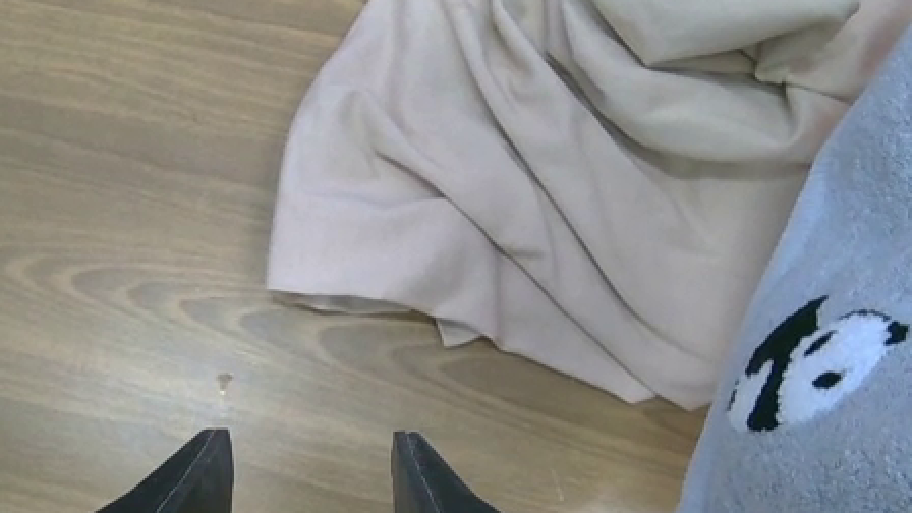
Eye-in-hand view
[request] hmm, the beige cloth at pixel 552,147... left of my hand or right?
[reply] right
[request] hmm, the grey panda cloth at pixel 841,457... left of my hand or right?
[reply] right
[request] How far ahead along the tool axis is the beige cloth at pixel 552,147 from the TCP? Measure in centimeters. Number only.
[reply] 20.6
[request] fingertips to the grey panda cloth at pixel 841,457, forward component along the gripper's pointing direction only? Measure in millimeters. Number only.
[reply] 17
